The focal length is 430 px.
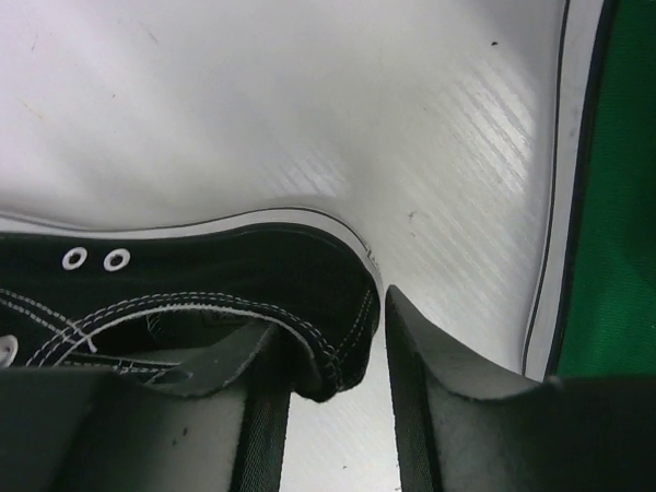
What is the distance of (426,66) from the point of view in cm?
15.3

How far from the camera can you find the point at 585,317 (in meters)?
0.134

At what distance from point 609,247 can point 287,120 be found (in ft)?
0.394

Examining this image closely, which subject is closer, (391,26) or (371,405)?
(391,26)

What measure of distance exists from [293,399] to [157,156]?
121 mm

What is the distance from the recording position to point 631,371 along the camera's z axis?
12.6 centimetres

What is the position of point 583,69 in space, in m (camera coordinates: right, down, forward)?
(0.078, -0.054, 0.126)

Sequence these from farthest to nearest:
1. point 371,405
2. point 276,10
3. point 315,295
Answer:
point 371,405, point 276,10, point 315,295

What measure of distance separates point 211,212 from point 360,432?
122 millimetres

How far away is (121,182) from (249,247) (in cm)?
7.9

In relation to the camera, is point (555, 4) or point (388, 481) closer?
point (555, 4)

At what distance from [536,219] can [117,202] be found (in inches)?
6.85

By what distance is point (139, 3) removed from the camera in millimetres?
164

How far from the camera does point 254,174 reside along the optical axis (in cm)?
17.5

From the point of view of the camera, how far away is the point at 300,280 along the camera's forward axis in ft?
0.444

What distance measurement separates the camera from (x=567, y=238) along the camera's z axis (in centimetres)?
13.8

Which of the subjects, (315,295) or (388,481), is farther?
(388,481)

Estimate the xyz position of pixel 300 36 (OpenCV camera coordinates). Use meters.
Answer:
(-0.010, -0.077, 0.158)

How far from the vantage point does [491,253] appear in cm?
16.8

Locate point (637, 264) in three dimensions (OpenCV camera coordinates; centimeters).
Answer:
(9.2, 0.5, 12.2)

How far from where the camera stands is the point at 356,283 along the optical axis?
0.447ft

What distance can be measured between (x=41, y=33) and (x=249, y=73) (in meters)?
0.088

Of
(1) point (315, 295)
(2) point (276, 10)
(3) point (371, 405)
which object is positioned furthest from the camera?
(3) point (371, 405)
